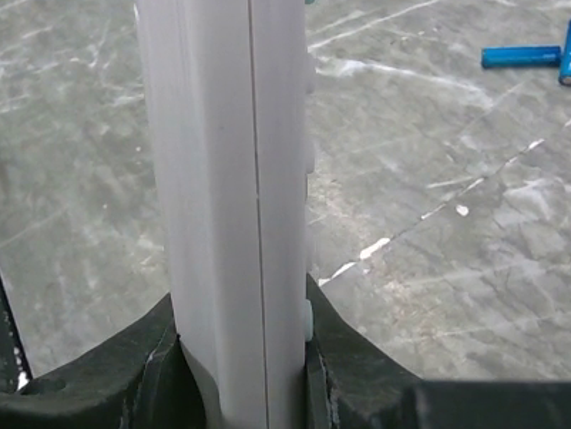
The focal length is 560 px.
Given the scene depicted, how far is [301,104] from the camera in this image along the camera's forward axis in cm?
6.8

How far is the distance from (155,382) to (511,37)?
0.335 m

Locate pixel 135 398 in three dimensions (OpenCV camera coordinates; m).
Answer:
(-0.019, 0.023, 0.071)

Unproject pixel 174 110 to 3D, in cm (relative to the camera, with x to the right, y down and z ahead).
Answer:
(-1.4, -1.3, 7.1)

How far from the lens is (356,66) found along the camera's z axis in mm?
361

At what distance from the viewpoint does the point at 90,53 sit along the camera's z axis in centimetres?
42.1

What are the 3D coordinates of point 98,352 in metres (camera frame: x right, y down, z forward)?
(-0.030, 0.022, 0.089)

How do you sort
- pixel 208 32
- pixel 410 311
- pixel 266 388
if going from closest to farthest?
pixel 208 32 < pixel 266 388 < pixel 410 311

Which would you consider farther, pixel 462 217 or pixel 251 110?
pixel 462 217

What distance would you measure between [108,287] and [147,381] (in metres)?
0.270

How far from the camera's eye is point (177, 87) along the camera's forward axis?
0.068 m

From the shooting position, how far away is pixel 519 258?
0.287 meters

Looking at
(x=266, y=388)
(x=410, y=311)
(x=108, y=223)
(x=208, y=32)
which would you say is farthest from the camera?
(x=108, y=223)

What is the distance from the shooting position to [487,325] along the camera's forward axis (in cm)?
27.7

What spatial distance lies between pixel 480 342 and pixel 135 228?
0.208 m

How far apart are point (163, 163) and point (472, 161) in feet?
0.873

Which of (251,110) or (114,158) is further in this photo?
(114,158)

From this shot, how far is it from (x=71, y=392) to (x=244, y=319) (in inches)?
0.96

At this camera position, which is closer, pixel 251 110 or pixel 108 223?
pixel 251 110

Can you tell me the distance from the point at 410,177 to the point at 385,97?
5.8 cm

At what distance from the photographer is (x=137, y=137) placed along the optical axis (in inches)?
14.79

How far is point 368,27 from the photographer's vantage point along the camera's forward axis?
372mm

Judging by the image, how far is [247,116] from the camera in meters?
0.066
